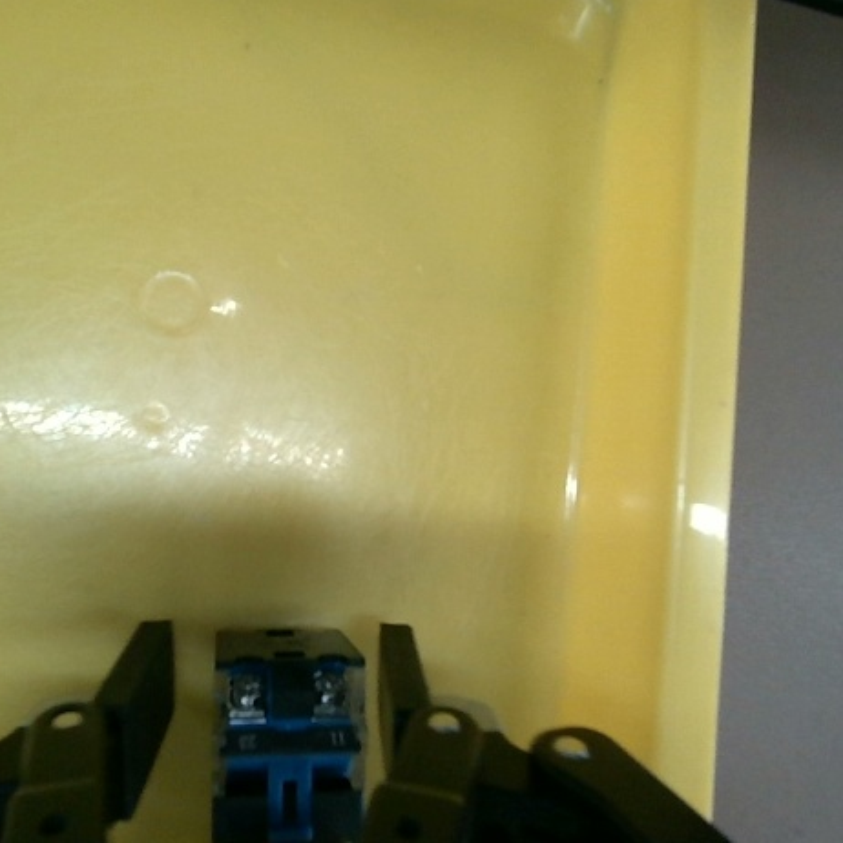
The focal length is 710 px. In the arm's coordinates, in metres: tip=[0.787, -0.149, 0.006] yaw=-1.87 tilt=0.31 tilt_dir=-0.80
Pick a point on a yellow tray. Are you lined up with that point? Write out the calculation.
Yellow tray: pixel (201, 296)
Going straight down, the gripper lands at: (279, 664)
Offset right in the image ≈ -0.018 m
Offset up in the image ≈ 0.089 m
Image right, in the arm's axes = (cos(yaw), sin(yaw)) = (cos(-1.87), sin(-1.87)) = (-0.295, -0.956)
Image up, in the arm's axes = (-sin(yaw), cos(yaw)) = (0.956, -0.295)
Move = offset right × image right + offset up × image up = -0.018 × (-0.295, -0.956) + 0.089 × (0.956, -0.295) = (0.090, -0.009) m
New position = tip + move = (0.787, -0.149) + (0.090, -0.009) = (0.877, -0.158) m
Length of the move = √(0.090² + (-0.009)²) = 0.090 m
Lined up (within 0.02 m)? 0.090 ≥ 0.02, so no
